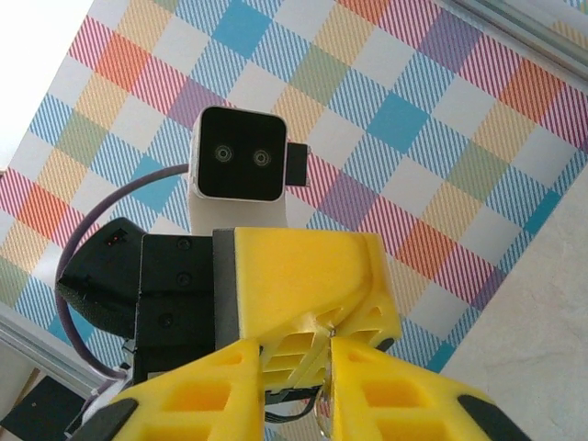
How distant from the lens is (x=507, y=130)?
0.667 metres

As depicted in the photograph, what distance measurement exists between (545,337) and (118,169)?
0.767m

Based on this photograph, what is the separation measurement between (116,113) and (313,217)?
1.462ft

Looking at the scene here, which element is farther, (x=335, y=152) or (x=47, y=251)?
(x=47, y=251)

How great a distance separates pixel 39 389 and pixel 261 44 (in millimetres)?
869

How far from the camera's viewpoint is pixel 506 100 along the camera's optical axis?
663mm

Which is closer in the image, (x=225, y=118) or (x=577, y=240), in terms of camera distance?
(x=225, y=118)

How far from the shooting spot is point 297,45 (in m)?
0.683

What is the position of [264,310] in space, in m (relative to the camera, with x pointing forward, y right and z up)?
(0.090, -0.006, -0.022)

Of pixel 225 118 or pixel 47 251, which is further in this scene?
pixel 47 251

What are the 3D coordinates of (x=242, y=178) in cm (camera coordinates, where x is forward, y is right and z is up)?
(16.6, -2.2, 2.0)

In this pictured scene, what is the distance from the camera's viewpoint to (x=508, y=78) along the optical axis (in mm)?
660

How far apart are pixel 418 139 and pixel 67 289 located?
0.631m

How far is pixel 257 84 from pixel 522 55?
19.33 inches

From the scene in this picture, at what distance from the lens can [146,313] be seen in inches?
5.42

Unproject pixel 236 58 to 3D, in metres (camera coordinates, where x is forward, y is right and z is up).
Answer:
(0.693, -0.102, 0.315)

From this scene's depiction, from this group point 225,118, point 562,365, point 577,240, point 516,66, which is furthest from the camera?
point 516,66

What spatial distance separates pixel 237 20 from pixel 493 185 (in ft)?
1.901

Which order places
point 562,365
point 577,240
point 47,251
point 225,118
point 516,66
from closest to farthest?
point 225,118, point 562,365, point 577,240, point 516,66, point 47,251

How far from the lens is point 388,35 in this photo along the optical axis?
26.35 inches

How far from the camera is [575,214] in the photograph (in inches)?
21.40

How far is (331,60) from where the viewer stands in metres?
0.680

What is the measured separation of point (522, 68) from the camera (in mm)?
657

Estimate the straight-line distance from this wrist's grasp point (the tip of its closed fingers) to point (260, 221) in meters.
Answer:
0.089

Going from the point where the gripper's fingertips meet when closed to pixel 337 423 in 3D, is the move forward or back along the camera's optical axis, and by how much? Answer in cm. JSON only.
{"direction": "back", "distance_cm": 2.2}

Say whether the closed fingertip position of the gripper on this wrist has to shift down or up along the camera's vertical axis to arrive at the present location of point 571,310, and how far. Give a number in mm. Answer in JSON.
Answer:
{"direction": "down", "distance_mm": 76}

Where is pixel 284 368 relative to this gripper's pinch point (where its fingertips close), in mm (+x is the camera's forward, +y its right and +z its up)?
(14, -3, -9)
